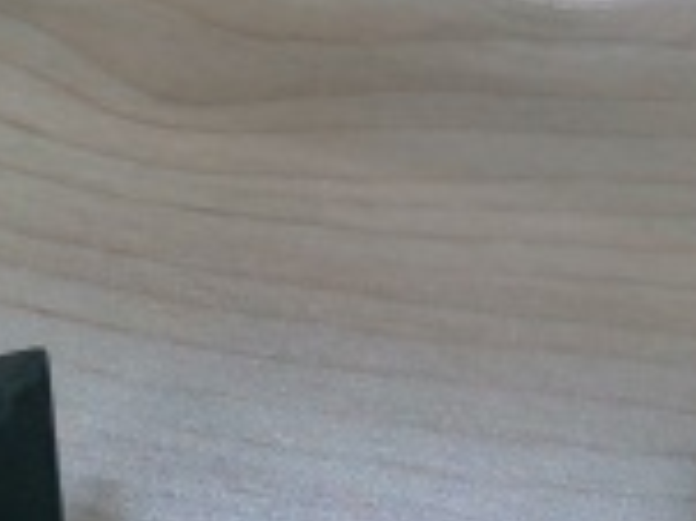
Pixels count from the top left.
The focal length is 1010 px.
Looking at this photo, what's the depth of point 509,62? I need it in inches. Round it.
6 in.
In this picture, how far from the camera is point 430,122? I need it in inches. Round it.
5 in.
Checking: how far is point 214,136 from point 430,122? I need it in inches. Round it.
1 in.
